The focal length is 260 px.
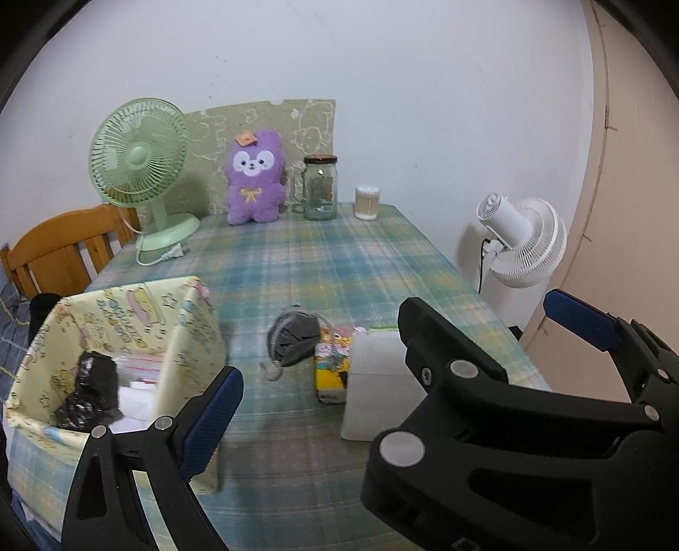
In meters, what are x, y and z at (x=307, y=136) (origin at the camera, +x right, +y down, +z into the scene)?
(-0.083, -0.388, 0.544)

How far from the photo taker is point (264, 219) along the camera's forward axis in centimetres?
54.1

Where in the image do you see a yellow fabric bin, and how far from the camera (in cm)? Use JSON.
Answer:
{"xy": [187, 335], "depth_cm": 15.5}

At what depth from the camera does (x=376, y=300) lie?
340mm

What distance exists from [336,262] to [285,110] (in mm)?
414

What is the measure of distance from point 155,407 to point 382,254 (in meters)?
0.402

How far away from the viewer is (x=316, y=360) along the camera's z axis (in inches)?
9.04

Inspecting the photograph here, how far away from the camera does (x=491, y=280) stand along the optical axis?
3.167 feet

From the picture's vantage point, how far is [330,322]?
30.4 cm

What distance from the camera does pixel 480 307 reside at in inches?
13.22

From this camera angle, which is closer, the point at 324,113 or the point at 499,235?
the point at 324,113

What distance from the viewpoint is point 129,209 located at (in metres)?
0.501

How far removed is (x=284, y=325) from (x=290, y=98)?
21.83 inches

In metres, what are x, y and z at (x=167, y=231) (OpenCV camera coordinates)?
(-0.391, -0.147, 0.478)

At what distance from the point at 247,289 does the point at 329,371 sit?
19.4 centimetres

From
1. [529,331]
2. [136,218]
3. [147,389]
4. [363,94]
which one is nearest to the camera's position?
[147,389]

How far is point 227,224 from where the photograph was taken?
0.548 meters

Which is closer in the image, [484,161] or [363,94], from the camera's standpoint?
[363,94]
